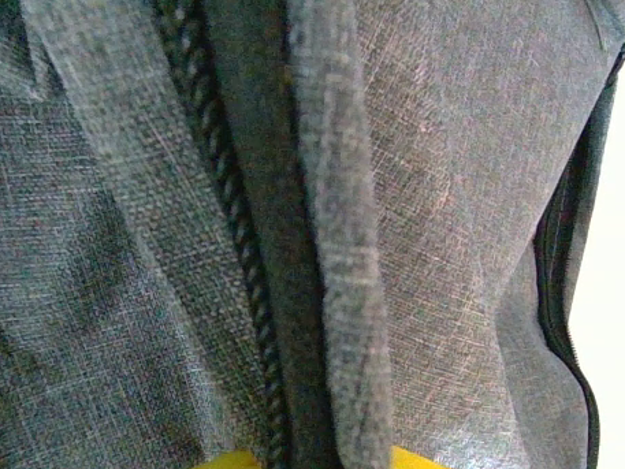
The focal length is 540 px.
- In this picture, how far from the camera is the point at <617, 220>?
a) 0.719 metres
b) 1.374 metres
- a) 0.719 metres
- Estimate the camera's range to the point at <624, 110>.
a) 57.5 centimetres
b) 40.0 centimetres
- a) 57.5 centimetres
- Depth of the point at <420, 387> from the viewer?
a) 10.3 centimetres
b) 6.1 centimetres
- a) 10.3 centimetres
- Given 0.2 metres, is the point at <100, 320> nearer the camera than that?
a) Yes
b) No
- a) Yes
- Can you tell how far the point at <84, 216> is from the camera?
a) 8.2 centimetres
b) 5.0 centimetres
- a) 8.2 centimetres
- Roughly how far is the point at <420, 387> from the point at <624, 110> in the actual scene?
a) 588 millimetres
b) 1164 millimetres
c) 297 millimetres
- a) 588 millimetres
